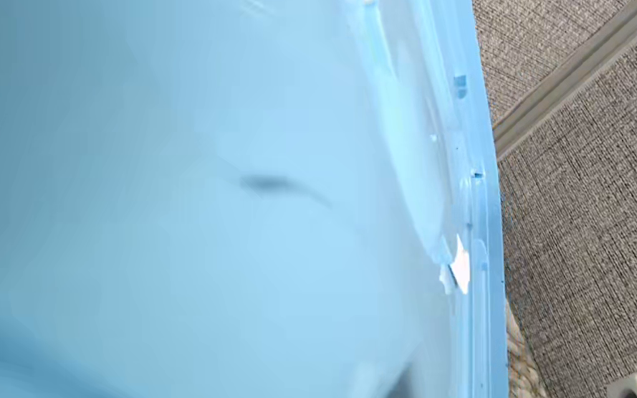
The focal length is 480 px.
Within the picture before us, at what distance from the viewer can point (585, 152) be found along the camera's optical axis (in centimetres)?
71.2

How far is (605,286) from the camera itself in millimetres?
674

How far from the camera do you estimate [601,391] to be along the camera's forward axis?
0.669m

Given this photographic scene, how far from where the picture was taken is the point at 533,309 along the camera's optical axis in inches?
30.22

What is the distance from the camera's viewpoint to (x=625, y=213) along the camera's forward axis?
0.657m

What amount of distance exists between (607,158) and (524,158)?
0.465 ft

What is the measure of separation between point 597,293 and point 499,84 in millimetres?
335

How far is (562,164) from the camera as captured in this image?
2.441 feet

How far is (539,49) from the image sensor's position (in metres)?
0.693

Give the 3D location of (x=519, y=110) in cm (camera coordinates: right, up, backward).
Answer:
(35.4, 14.4, -79.6)

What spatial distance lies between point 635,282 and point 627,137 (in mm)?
198

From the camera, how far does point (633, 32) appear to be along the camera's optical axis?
65.8 centimetres

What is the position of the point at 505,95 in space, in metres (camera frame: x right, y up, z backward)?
(0.319, 0.164, -0.768)

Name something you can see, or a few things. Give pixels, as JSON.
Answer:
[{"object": "lid", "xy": [40, 92]}]
